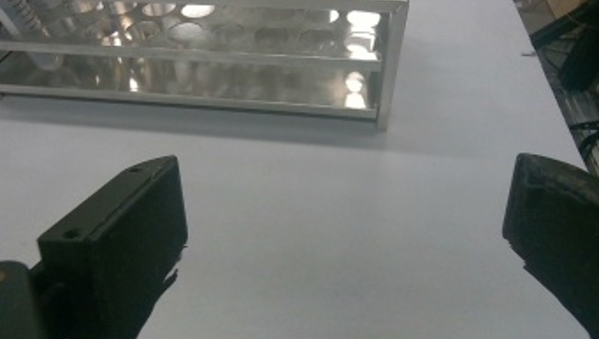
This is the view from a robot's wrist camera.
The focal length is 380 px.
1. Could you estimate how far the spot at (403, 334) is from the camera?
about 14.2 cm
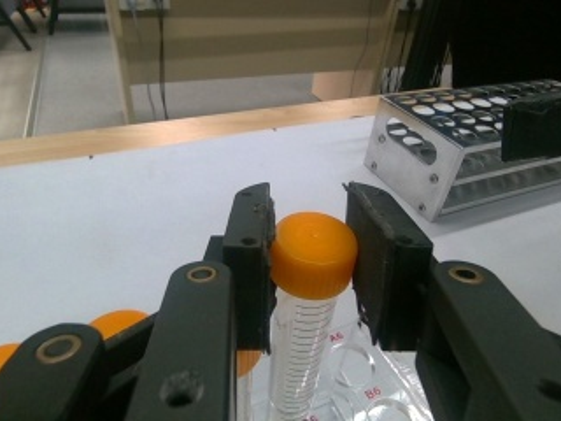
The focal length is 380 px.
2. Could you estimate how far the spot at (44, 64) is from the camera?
about 258.7 cm
